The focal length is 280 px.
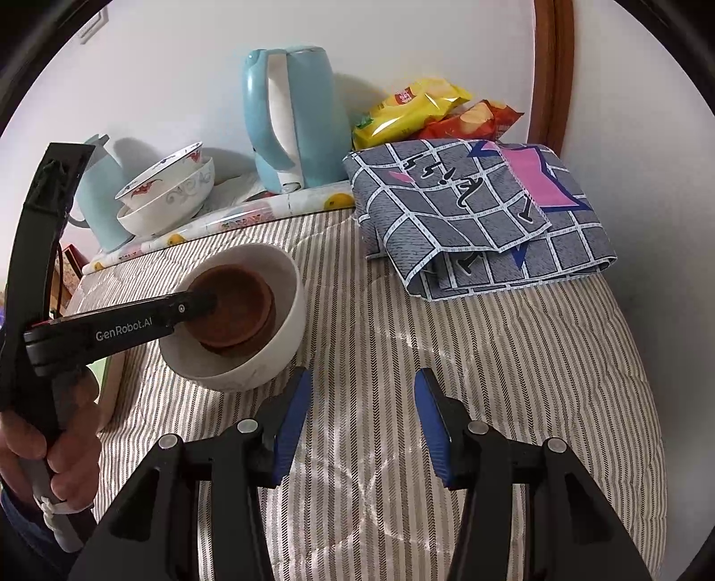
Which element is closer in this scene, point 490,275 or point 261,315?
point 261,315

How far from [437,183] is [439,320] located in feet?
0.458

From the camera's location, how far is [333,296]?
0.804 ft

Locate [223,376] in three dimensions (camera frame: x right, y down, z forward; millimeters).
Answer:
(-82, 42, 141)

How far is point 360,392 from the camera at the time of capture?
0.191 metres

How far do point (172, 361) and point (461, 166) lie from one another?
12.35 inches

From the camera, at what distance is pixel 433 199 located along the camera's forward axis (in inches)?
9.40

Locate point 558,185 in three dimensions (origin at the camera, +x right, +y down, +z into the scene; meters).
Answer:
(0.218, -0.134, 0.229)

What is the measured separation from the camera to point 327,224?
30.9cm

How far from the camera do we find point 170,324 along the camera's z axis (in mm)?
121

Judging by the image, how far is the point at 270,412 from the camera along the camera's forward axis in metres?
0.084

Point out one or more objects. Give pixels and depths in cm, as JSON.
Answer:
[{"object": "white bowl", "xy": [267, 357], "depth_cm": 15.3}, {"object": "brown bowl", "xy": [236, 309], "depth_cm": 19.3}]

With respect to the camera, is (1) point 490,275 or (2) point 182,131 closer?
(1) point 490,275

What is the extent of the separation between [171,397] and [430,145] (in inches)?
14.23

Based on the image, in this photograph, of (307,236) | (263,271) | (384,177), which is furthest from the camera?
(307,236)

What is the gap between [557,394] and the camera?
0.543ft

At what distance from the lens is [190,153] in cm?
30.3

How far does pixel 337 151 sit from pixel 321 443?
330 millimetres
